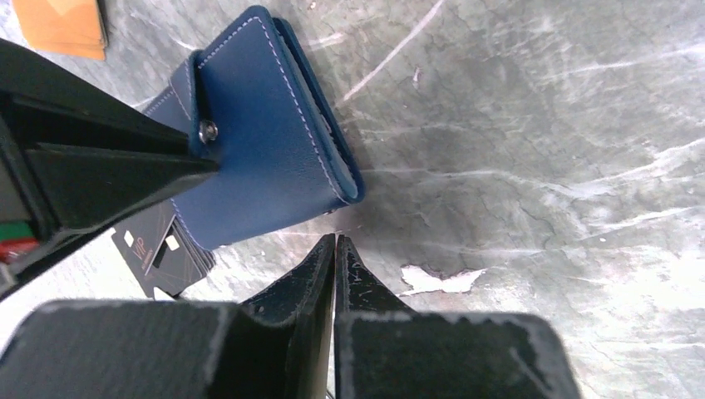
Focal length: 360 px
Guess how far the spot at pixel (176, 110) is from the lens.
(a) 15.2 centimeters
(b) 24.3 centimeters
(a)
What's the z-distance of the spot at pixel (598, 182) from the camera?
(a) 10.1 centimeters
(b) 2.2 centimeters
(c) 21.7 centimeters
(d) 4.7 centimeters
(a)
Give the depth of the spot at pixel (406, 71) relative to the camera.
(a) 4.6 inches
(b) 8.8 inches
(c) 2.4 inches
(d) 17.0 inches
(a)
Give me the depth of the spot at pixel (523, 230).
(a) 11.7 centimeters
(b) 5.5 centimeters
(a)
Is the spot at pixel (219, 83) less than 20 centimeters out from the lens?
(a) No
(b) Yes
(b)
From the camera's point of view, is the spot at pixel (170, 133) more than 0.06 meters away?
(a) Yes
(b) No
(a)
